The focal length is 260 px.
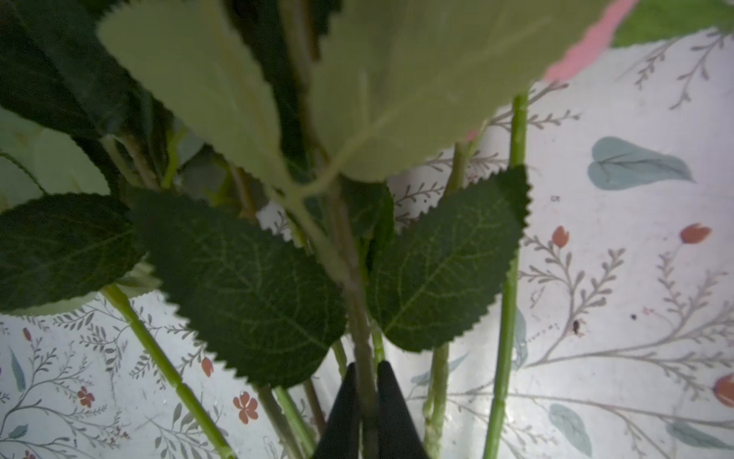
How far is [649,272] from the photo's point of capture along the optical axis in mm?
96

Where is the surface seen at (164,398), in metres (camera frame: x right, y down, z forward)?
(-0.124, 0.097, 0.158)

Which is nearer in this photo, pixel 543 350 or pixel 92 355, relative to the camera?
pixel 543 350

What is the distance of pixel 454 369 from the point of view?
0.115 metres

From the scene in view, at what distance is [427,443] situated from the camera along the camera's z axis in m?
0.110

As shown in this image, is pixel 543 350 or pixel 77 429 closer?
pixel 543 350

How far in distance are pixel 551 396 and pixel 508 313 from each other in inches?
1.44

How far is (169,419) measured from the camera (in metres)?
0.158

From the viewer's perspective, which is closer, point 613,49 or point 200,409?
point 613,49

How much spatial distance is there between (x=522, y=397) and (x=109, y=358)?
0.240 m

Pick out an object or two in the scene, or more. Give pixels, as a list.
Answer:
- leaves (247, 285)

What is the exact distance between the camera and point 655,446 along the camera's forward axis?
0.327 ft

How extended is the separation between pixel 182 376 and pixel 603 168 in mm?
231

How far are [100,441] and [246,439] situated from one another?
0.119 m

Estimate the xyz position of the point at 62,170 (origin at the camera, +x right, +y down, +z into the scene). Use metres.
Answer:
(-0.132, -0.024, 0.111)

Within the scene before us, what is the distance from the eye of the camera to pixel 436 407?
11.0 centimetres

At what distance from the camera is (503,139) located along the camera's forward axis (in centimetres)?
10.3

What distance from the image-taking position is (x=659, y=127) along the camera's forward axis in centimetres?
9.2
